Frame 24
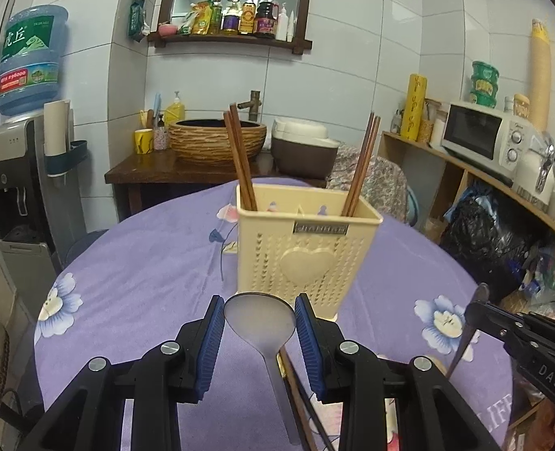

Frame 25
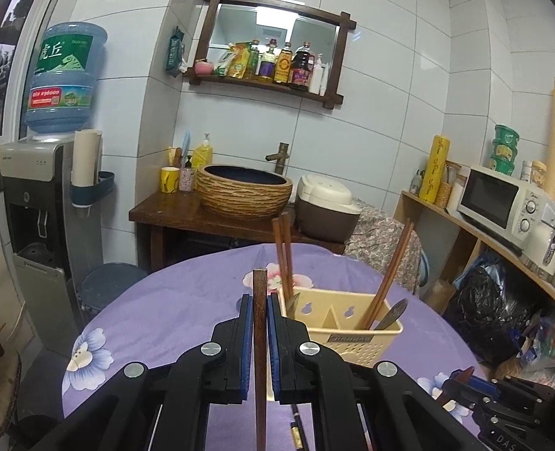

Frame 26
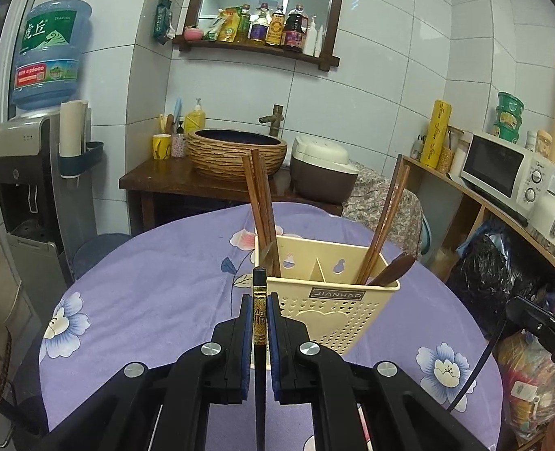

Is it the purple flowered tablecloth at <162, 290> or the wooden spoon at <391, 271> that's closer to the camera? The wooden spoon.
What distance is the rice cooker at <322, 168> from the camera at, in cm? 75.0 cm.
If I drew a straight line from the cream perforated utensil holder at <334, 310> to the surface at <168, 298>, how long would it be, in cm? 24.7 cm.
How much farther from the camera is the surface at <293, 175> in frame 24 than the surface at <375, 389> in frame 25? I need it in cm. 78.2 cm.
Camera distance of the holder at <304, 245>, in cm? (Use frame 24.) 23.1 cm.
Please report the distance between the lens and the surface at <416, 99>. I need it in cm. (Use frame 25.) 113.7 cm.
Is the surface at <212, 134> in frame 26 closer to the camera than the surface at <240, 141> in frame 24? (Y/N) N.
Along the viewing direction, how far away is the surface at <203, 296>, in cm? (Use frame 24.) 31.2 cm.
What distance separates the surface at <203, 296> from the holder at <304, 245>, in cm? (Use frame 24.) 16.5 cm.
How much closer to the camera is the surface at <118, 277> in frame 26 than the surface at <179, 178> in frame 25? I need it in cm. 71.2 cm.
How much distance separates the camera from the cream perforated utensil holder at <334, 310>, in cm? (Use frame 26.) 22.3 cm.
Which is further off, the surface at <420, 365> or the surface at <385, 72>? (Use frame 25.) The surface at <385, 72>.
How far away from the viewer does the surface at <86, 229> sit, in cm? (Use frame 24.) 84.2 cm.
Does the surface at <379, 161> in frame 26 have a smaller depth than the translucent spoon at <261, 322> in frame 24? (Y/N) N.
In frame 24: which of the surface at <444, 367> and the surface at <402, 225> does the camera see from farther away The surface at <402, 225>.
